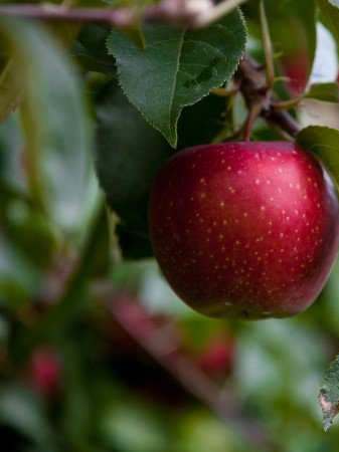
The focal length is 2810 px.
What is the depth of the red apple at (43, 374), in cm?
143.6
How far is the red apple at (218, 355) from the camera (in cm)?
161.0
